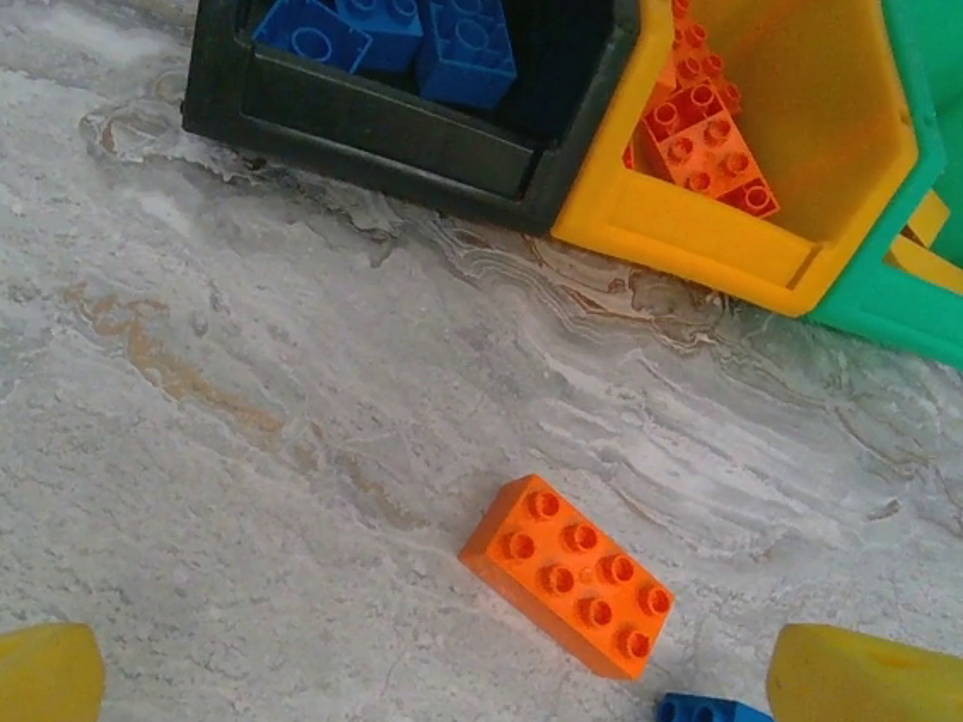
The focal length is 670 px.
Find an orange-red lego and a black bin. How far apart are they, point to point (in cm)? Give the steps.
Orange-red lego: pixel (536, 550), depth ~ 19.6 cm
Black bin: pixel (502, 166), depth ~ 21.3 cm
Gap across the image ~ 11.9 cm
Depth gap = 21.3 - 19.6 = 1.7 cm
Straight-line distance = sqrt(gap across the image**2 + depth gap**2) = sqrt(11.9**2 + 1.7**2) = 12.0 cm
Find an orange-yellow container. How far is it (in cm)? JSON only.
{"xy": [823, 120], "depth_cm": 26.5}
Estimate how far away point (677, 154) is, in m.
0.27
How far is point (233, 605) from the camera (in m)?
0.18
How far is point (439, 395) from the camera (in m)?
0.23
